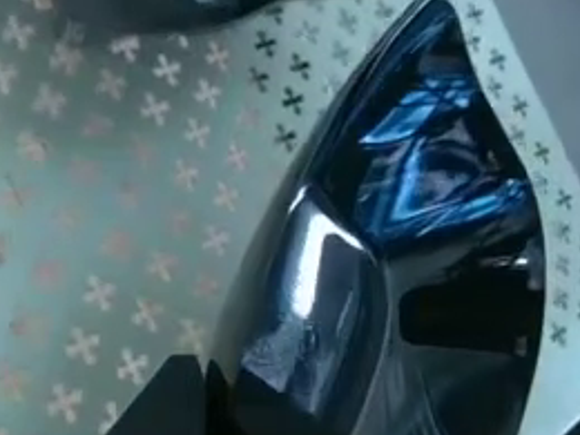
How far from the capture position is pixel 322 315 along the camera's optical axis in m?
0.12

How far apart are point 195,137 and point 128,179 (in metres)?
0.02

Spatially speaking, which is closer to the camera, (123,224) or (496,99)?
(123,224)

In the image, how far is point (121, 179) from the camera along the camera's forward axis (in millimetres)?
148

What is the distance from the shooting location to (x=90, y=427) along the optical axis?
12.7 cm

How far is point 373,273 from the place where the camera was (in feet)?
0.42

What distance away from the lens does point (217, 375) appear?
9.7cm

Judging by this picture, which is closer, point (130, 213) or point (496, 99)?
point (130, 213)

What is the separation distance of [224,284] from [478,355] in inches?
2.03

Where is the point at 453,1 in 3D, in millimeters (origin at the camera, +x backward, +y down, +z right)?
(-242, -66, 48)

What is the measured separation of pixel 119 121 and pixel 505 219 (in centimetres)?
7.9

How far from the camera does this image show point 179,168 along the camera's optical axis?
15.8 cm

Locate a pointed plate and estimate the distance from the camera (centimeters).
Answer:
(382, 235), 13.1 centimeters

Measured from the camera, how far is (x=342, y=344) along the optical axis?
121 millimetres

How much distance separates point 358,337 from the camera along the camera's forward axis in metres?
0.12

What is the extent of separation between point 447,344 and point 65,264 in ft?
0.23

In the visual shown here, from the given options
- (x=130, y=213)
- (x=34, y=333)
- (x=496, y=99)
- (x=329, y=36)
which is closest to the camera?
(x=34, y=333)

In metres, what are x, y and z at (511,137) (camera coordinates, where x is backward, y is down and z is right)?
(-0.239, -0.024, 0.065)
